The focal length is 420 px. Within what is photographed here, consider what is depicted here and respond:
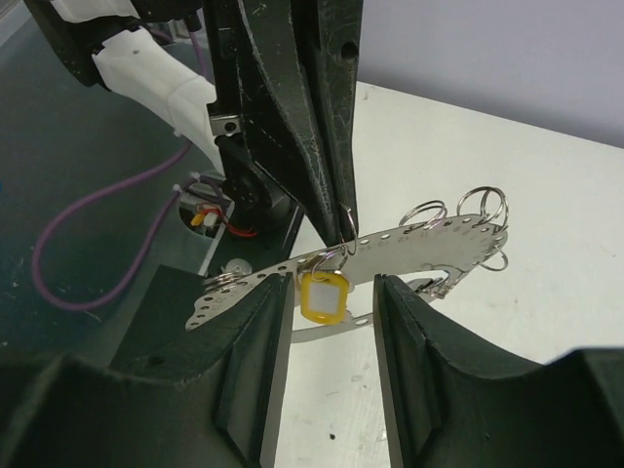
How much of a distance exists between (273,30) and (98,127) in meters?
0.50

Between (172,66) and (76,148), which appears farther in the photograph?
(76,148)

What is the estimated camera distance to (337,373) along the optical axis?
43.4cm

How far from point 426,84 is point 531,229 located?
26.8cm

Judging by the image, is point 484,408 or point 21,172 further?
point 21,172

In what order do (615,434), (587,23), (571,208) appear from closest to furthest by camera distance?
(615,434), (587,23), (571,208)

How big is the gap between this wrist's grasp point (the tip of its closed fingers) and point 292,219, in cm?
36.8

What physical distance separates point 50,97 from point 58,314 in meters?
0.33

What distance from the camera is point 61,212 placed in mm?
519

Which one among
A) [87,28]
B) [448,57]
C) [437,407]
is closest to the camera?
[437,407]

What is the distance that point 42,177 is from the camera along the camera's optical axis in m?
0.54

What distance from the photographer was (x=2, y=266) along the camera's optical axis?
1.586ft

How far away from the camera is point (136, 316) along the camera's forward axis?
1.494 ft

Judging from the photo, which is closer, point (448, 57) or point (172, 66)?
point (172, 66)

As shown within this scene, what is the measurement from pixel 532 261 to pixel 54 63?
723mm

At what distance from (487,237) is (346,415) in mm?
290

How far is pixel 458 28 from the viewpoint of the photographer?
1.771 feet

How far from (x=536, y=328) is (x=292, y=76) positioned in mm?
426

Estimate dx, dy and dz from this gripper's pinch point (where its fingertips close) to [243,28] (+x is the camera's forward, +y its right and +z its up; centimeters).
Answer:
(2.7, -3.6, 10.3)

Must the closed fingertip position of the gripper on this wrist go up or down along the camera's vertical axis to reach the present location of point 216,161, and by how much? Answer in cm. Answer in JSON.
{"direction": "up", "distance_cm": 9.1}

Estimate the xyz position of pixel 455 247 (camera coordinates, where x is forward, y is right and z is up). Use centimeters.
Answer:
(19.1, 6.7, -0.6)

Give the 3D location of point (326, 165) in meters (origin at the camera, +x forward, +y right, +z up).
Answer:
(0.179, 0.006, 0.029)

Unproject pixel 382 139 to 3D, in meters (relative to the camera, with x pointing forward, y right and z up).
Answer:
(0.590, 0.101, 0.132)

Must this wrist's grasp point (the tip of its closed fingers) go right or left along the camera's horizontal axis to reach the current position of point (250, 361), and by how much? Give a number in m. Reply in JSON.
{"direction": "left", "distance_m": 0.020}

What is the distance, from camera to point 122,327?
451 millimetres

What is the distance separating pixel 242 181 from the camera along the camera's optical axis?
0.40 meters

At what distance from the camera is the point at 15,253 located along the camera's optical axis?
0.49m
